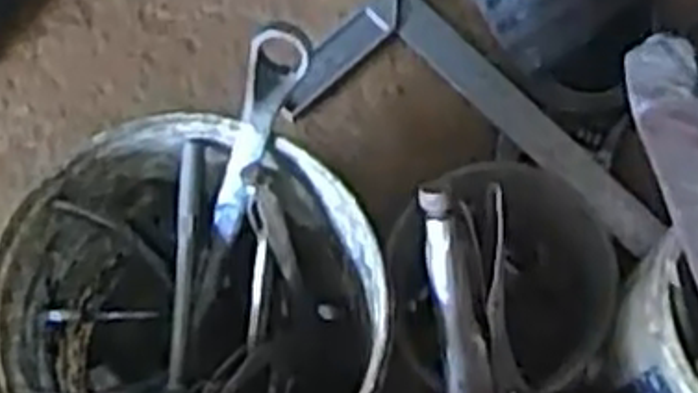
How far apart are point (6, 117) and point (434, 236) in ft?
1.165

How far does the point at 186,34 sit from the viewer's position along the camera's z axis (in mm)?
826

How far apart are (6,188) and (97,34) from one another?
12.2cm

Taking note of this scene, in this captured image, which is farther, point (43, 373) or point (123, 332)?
point (123, 332)

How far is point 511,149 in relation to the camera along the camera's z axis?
796 millimetres

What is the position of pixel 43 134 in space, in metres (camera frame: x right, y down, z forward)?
(-0.204, -0.041, 0.805)

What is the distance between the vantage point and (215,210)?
629mm

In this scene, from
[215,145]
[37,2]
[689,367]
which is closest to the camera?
[689,367]

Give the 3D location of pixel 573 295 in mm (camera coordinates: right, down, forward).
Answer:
(145, 64, 763)

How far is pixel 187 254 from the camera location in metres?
0.633

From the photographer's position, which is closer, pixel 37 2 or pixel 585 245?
pixel 585 245

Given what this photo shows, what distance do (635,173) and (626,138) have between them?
0.084ft

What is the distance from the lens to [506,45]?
0.797 meters

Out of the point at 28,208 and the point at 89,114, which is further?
the point at 89,114

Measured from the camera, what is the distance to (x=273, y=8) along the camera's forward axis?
32.89 inches

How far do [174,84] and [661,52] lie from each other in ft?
1.532

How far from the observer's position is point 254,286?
63.8 centimetres

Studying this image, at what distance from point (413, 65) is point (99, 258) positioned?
0.251 metres

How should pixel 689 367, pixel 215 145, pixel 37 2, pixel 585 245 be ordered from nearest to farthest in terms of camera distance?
pixel 689 367 < pixel 215 145 < pixel 585 245 < pixel 37 2

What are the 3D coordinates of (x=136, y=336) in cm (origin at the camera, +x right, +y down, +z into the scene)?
(-13.5, 8.9, 75.6)

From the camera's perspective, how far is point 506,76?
31.54 inches

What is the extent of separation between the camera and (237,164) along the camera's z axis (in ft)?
2.008

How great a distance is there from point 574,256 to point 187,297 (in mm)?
263
